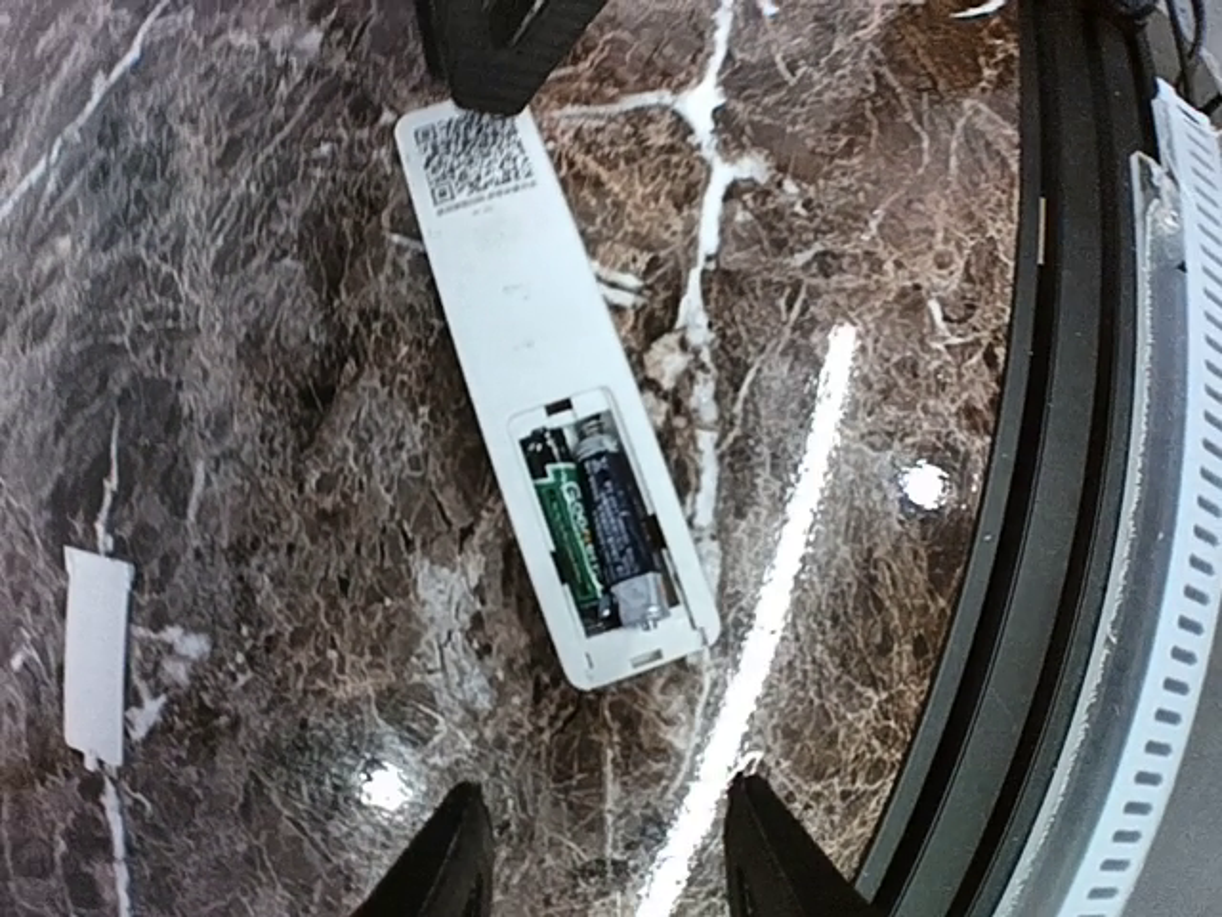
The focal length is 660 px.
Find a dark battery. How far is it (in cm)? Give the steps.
Position in the image: (631, 564)
Edge pixels: (590, 417), (646, 628)
Apparent size = √((646 - 590)² + (628 - 417)²) = 218 px
Physical size ≈ 4.7 cm
Depth = focal length · physical size / apparent size = 660 · 4.7 / 218 = 14.2 cm
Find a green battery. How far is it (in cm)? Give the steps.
Position in the image: (554, 469)
Edge pixels: (541, 430), (600, 622)
Apparent size = √((600 - 541)² + (622 - 430)²) = 201 px
Physical size ≈ 4.3 cm
Depth = focal length · physical size / apparent size = 660 · 4.3 / 201 = 14.1 cm
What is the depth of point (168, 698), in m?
0.15
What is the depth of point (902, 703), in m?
0.15
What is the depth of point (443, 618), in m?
0.15
